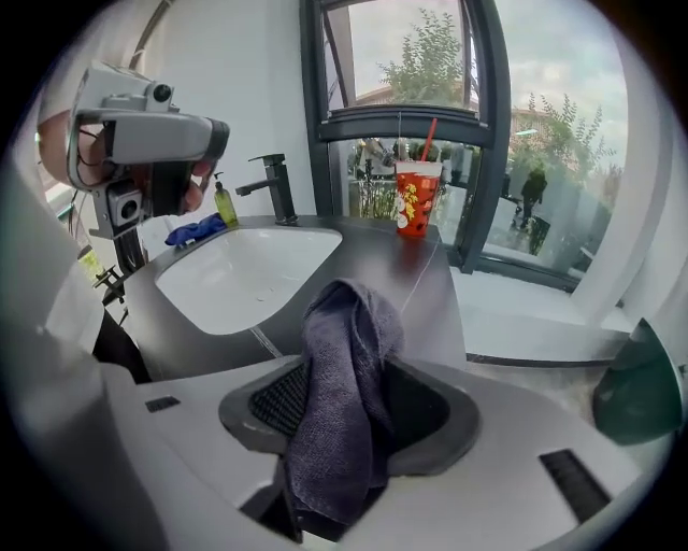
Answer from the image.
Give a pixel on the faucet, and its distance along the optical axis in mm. (277, 185), 355 millimeters
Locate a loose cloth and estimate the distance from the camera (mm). (342, 370), 84 millimeters
